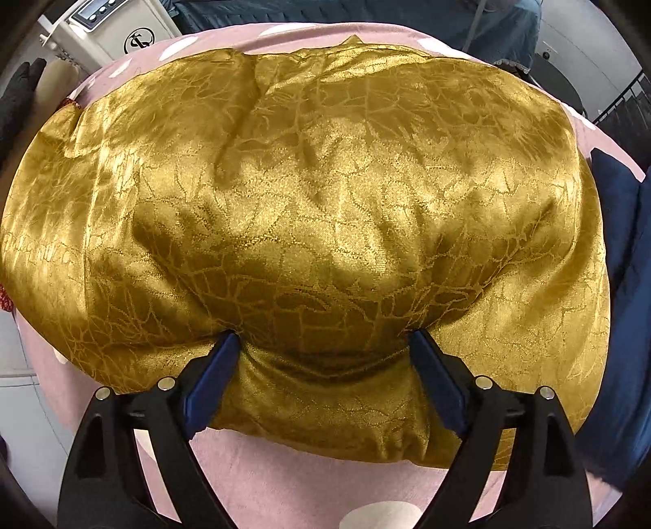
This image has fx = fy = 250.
Tell me how far into the scene the surface at x=390, y=240 sits, measured from the camera.
[A] 0.029 m
[B] 0.059 m
[C] 0.083 m
[D] 0.041 m

[C]

I need to know which of the surface at x=353, y=385 and the shiny gold garment at x=317, y=195 is farther from the camera.
[A] the surface at x=353, y=385
[B] the shiny gold garment at x=317, y=195

[A]

Please compute the straight-line distance between the shiny gold garment at x=317, y=195 and the surface at x=390, y=240.
[A] 0.018 m
[B] 0.029 m

[B]

